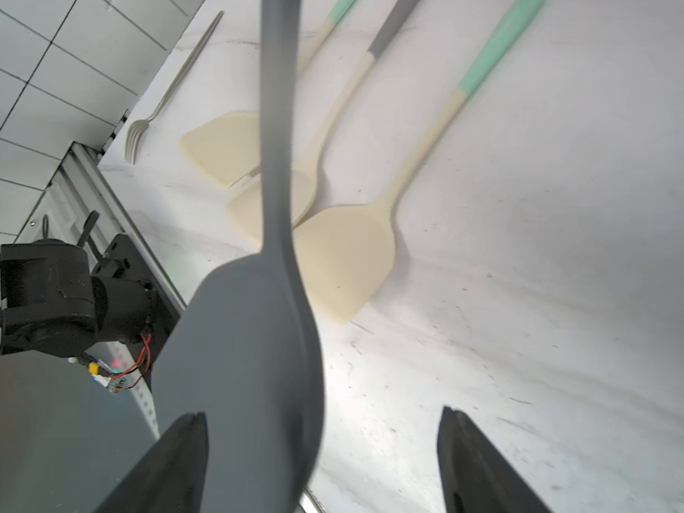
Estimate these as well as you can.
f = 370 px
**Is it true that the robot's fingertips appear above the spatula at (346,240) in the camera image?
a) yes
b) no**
b)

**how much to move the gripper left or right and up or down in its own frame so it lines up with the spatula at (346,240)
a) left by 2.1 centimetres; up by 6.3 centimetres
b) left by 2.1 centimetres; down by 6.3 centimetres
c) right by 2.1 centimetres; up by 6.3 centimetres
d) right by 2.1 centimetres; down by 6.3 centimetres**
d)

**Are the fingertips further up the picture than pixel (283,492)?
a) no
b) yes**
b)

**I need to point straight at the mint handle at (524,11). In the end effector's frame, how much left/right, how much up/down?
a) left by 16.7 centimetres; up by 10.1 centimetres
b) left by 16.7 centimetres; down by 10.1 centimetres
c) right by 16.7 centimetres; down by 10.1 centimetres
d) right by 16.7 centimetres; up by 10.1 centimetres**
d)

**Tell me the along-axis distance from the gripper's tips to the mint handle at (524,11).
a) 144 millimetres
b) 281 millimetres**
b)

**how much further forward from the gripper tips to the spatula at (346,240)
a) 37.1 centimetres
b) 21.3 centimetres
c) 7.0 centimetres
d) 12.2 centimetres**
b)

